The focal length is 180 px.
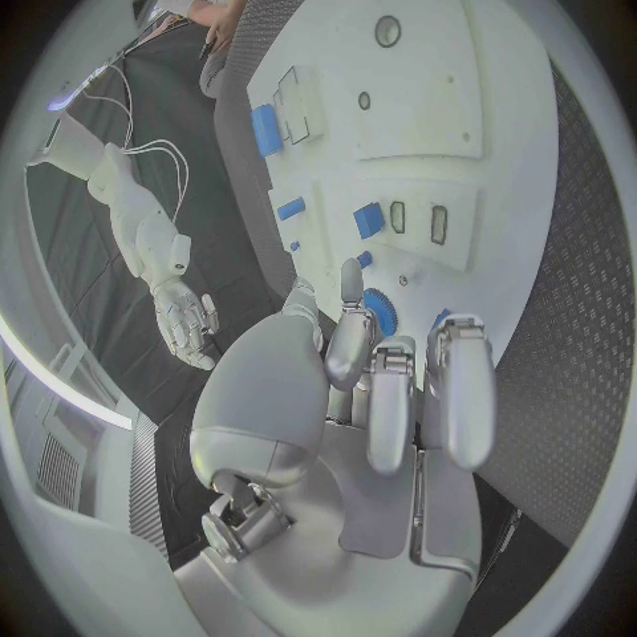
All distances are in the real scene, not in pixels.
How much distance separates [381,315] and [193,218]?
112.9cm

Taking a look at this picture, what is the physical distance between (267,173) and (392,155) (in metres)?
0.278

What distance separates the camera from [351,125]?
12.4 centimetres

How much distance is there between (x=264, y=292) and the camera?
1255 millimetres

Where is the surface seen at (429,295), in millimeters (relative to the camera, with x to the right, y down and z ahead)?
(103, -19, 154)

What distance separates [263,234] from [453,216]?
1.533 ft

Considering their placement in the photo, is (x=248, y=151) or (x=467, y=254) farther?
(x=248, y=151)

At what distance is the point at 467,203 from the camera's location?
8.5cm

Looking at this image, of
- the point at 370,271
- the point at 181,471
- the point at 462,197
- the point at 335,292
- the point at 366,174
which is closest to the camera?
the point at 462,197

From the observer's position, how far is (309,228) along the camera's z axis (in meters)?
0.250

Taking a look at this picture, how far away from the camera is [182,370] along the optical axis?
1026 millimetres

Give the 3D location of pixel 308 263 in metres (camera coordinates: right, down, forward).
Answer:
(-0.024, -0.083, 0.326)

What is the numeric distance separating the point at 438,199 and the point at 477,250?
40 mm

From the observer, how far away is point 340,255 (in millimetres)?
241

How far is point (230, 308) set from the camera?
1157mm

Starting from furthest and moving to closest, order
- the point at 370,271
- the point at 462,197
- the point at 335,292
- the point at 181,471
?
the point at 181,471 → the point at 335,292 → the point at 370,271 → the point at 462,197

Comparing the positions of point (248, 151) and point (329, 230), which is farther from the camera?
point (248, 151)

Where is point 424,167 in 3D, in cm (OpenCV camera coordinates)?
(7.5, -8.9, 10.2)

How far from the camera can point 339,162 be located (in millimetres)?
160

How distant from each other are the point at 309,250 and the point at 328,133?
0.150m

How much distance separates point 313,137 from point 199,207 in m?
1.041

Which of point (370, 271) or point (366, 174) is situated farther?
point (370, 271)

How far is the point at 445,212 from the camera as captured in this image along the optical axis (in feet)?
0.331
